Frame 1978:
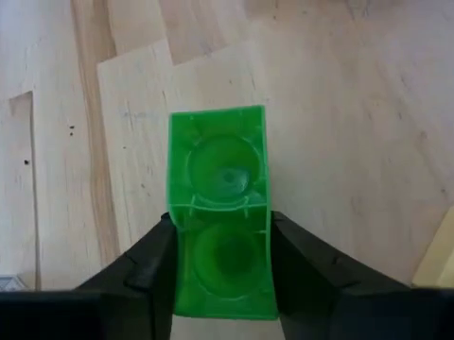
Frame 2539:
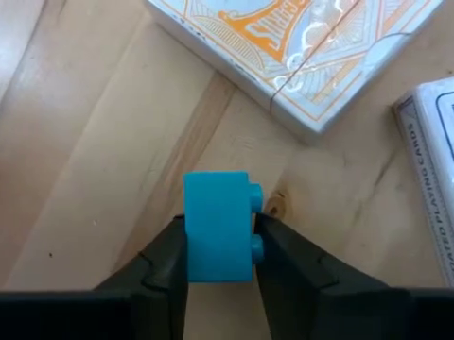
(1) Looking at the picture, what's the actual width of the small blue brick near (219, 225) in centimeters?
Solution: 1.9 cm
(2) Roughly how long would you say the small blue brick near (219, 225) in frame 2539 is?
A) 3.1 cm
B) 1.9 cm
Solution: A
